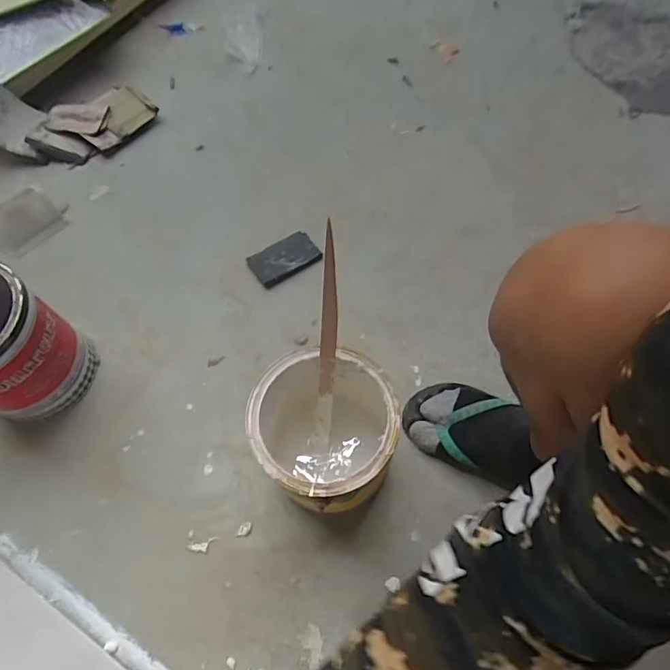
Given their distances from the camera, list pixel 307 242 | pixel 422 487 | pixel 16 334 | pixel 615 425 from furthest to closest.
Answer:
1. pixel 307 242
2. pixel 422 487
3. pixel 16 334
4. pixel 615 425

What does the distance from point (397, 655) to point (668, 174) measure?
35.00 inches

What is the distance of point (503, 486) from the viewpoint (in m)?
0.692

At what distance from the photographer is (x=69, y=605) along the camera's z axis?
2.078 ft

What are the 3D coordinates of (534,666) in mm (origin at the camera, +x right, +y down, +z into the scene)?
(123, 204, 305)

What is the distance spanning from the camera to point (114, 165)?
0.917 m

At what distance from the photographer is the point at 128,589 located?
0.651 metres

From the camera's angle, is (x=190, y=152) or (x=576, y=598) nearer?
(x=576, y=598)

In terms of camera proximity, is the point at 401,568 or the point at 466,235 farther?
the point at 466,235

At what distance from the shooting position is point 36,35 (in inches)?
36.42

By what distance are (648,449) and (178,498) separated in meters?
0.619

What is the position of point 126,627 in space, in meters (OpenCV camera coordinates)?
(-0.263, 0.369, 0.628)

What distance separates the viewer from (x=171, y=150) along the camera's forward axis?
0.933 metres

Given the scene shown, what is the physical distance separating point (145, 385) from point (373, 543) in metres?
0.412

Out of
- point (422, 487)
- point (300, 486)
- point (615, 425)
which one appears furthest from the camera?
point (422, 487)

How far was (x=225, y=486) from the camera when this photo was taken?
699 mm

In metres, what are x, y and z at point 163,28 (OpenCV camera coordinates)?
(-0.358, -0.640, 1.039)

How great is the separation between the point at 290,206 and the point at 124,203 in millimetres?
303

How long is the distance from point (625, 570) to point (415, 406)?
47.5 cm

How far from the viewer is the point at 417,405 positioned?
2.405 feet

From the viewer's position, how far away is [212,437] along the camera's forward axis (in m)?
0.711

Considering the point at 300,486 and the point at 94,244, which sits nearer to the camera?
the point at 300,486

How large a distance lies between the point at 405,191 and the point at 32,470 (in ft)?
2.374
